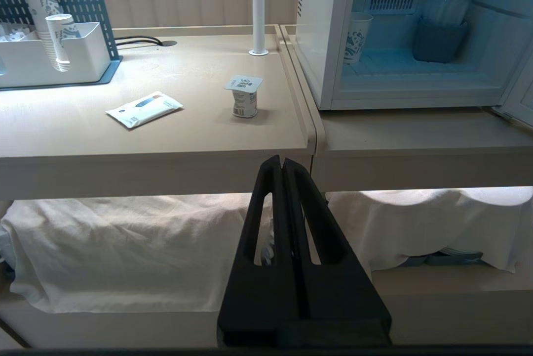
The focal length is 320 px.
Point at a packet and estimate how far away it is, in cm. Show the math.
Location: (142, 110)
Endpoints: (117, 120), (172, 98)
Apparent size = √((172 − 117)² + (120 − 98)²) = 59 px
Physical size ≈ 11.9 cm
Distance from the camera = focal length × physical size / apparent size = 320 × 11.9 / 59 = 64.5 cm
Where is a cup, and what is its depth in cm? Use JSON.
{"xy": [360, 18], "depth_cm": 64.8}
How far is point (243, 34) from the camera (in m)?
1.06
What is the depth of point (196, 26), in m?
1.06
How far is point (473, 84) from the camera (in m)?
0.62
